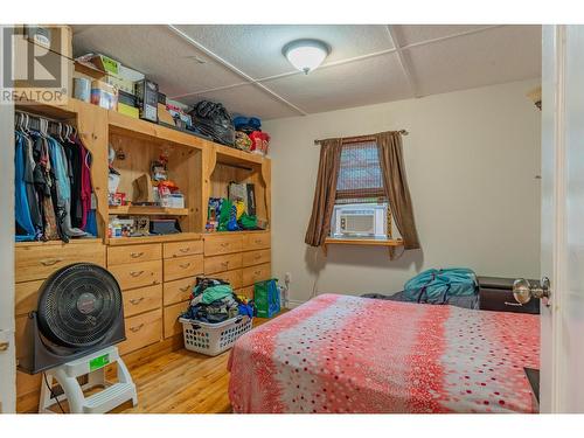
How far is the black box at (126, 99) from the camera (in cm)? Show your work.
Opposite edges: (118, 95), (137, 101)
Actual size ≈ 16.2 cm
Size in the image = √((137 − 118)² + (101 − 95)²) = 20 px
Focal length ≈ 320 px
Distance from the camera = focal length × actual size / size in the image = 320 × 16.2 / 20 = 259.2 cm
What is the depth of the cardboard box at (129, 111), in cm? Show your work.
Opposite edges: (117, 106), (139, 114)
Actual size ≈ 18.6 cm
Size in the image = √((139 − 117)² + (114 − 106)²) = 23 px
Distance from the camera = focal length × actual size / size in the image = 320 × 18.6 / 23 = 258.8 cm
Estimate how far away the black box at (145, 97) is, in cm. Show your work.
Opposite edges: (147, 79), (147, 120)
Actual size ≈ 34.1 cm
Size in the image = 120 − 79 = 41 px
Distance from the camera = focal length × actual size / size in the image = 320 × 34.1 / 41 = 266.1 cm
